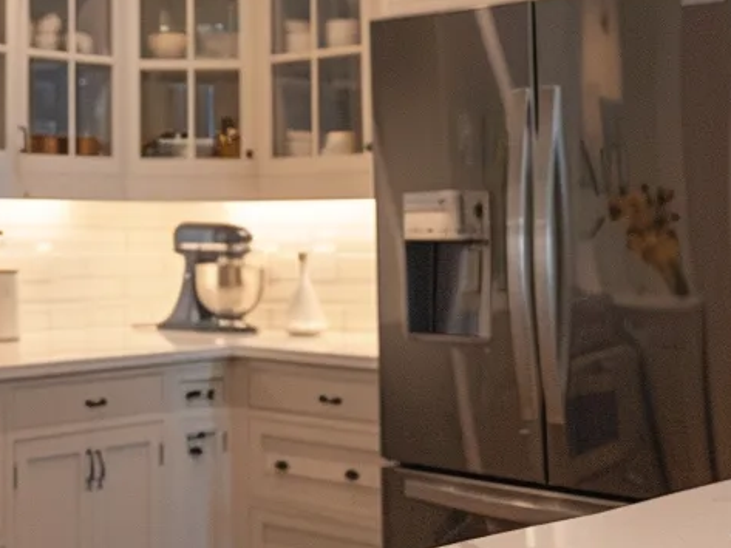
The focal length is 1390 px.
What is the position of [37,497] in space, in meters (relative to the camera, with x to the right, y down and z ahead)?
(-0.82, 0.57, 3.47)

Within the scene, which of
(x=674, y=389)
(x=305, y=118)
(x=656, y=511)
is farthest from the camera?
(x=305, y=118)

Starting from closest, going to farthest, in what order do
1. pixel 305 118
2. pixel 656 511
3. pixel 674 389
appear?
pixel 656 511 < pixel 674 389 < pixel 305 118

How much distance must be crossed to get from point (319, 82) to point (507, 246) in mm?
1135

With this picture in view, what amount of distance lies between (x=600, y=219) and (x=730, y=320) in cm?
34

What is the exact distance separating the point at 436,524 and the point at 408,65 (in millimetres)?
1131

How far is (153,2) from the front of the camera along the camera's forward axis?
441 cm

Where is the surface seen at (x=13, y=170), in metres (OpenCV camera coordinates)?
(-1.00, -0.29, 3.89)

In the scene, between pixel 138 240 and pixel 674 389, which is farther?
pixel 138 240

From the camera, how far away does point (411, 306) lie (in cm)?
359

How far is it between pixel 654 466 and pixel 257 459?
1120 mm

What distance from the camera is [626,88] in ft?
11.0

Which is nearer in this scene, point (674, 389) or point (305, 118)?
point (674, 389)

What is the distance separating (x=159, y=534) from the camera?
3.82 metres

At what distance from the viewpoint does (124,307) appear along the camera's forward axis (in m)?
4.66

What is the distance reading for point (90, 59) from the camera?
4.17 m

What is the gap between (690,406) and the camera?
10.8 feet

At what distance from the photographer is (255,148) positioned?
4441 mm

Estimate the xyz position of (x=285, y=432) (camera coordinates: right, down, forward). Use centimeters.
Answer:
(-23, 44, 393)

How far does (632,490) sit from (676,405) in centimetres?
21

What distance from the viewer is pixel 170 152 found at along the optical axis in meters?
4.37

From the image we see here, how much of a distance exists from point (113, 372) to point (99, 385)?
0.19ft
